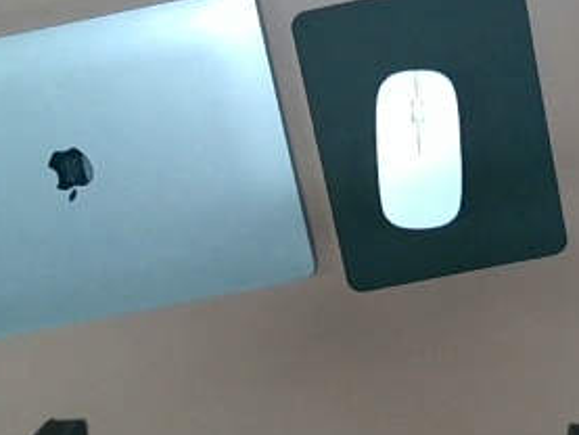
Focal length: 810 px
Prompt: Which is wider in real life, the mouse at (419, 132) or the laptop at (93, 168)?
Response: the laptop

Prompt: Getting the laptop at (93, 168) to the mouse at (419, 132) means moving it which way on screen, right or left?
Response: right

